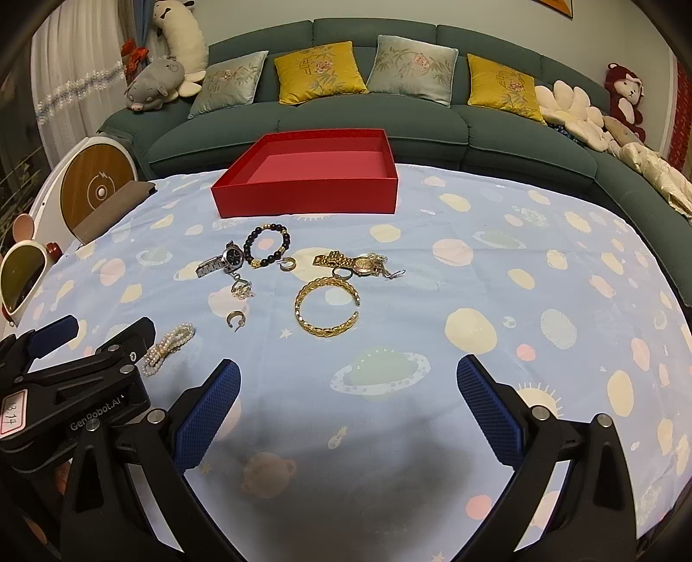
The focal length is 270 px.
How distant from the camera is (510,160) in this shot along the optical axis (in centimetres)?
79.8

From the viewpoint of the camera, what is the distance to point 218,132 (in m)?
0.880

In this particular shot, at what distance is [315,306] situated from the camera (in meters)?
0.233

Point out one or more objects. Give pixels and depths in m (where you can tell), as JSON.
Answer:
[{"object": "pearl bracelet", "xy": [169, 343]}, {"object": "empty red box", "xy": [312, 172], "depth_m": 0.422}, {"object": "silver watch", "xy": [222, 261], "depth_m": 0.262}, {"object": "gold cuff bangle", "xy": [327, 307]}, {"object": "dark bead bracelet", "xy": [268, 246]}, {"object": "gold watch", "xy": [353, 261], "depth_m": 0.264}]

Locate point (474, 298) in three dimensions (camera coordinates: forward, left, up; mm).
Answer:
(231, -121, -18)

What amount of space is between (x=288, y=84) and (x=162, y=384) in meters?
1.337

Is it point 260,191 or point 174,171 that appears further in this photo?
point 174,171

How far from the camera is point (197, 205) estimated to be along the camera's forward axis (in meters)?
0.372

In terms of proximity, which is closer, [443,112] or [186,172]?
[443,112]

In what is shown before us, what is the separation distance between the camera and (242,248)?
0.961 ft

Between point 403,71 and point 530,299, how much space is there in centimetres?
124.8

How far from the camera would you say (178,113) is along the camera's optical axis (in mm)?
1041

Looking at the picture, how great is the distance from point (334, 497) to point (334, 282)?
0.597 feet

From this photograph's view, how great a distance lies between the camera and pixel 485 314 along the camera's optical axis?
0.218m

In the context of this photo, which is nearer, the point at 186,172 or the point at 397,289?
the point at 397,289

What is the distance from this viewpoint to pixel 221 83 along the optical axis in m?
1.008

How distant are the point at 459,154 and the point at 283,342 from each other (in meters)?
0.958

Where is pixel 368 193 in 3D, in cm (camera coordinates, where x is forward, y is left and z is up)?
(30.6, -2.6, 10.3)
